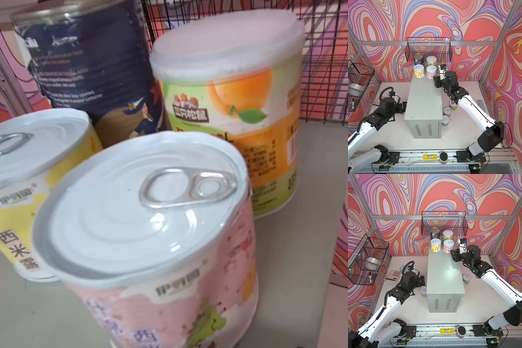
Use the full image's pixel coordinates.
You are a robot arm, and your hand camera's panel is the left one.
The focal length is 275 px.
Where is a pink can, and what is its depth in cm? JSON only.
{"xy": [152, 234], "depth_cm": 8.3}
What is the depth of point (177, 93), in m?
0.128
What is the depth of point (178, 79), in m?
0.122
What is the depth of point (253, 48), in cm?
11.3
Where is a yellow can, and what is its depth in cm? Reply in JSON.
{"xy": [8, 183], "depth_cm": 11.9}
